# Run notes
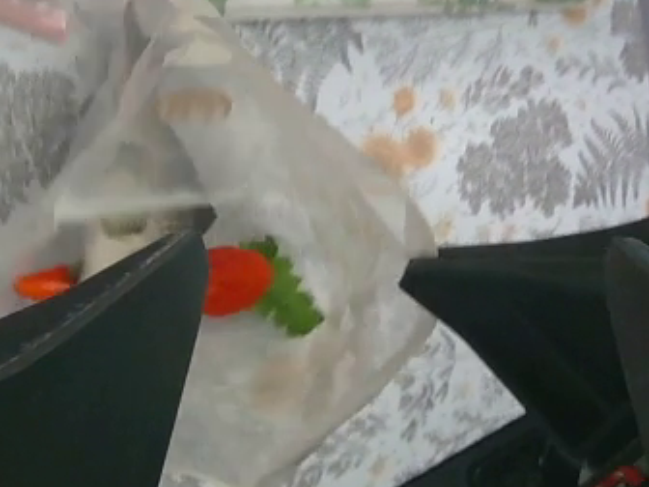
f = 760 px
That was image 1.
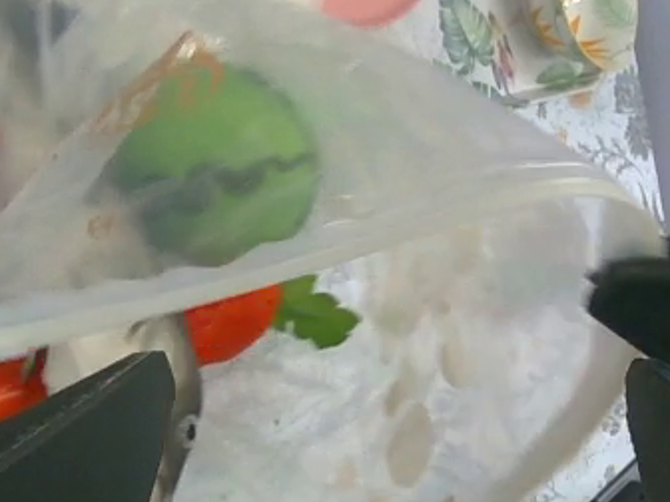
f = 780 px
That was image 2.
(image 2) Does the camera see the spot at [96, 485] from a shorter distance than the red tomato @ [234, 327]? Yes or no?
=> yes
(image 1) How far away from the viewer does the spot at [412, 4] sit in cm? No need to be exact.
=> Roughly 57 cm.
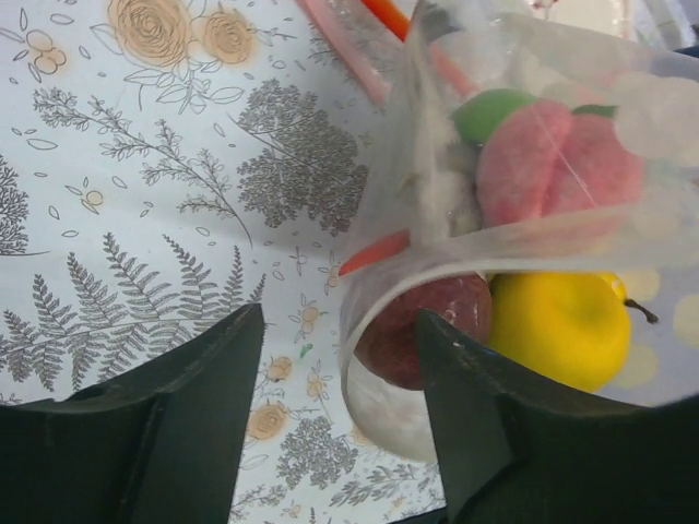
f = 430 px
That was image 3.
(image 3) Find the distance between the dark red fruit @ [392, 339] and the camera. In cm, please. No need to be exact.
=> Close to 17 cm.
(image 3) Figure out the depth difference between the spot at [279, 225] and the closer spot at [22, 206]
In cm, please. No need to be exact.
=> 8 cm more distance.
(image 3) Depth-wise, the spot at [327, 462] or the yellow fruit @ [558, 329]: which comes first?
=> That's the yellow fruit @ [558, 329].
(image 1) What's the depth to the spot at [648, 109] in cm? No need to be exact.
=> 75 cm.
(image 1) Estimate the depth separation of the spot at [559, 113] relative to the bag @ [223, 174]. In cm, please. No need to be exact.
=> Looks like 35 cm.
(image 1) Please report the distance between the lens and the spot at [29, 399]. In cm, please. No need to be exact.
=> I'd estimate 9 cm.
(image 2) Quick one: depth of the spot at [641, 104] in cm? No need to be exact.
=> About 74 cm.
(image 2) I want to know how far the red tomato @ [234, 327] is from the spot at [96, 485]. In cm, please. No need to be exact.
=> Roughly 17 cm in a straight line.
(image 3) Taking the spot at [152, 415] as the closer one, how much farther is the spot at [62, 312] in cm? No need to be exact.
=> Depth difference is 15 cm.
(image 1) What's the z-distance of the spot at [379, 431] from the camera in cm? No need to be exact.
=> I'd estimate 57 cm.
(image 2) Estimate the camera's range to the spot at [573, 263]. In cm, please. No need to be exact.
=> It's about 16 cm away.
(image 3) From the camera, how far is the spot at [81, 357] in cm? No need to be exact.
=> About 23 cm from the camera.
